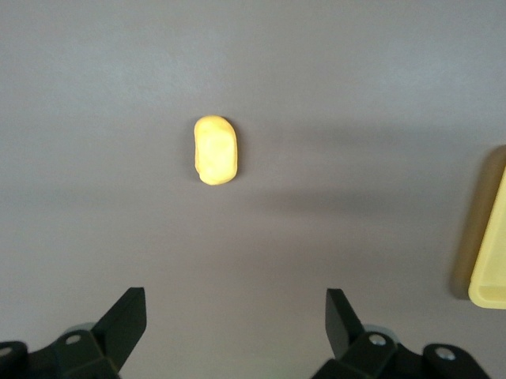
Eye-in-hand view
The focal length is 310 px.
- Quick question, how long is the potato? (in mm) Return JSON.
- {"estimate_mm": 89}
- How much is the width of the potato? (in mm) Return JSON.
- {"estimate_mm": 54}
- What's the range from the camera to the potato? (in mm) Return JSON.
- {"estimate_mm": 382}
